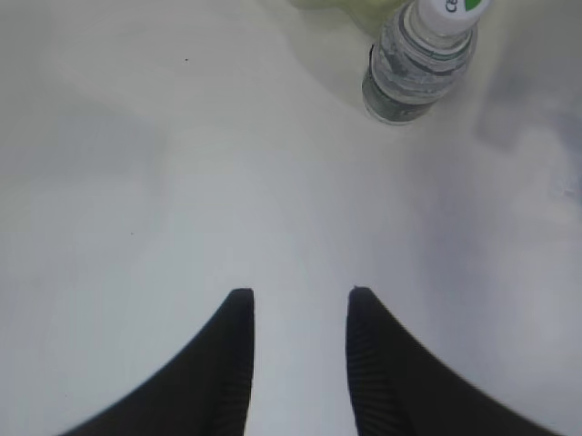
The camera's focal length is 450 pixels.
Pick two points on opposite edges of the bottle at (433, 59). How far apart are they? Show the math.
Real size ≈ 5.8 cm
Edges: (377, 41), (466, 70)
Apparent size = √((466 − 377)² + (70 − 41)²) = 94 px
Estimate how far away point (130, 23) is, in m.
0.408
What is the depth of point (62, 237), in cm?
40.8
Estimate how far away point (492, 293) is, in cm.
37.6
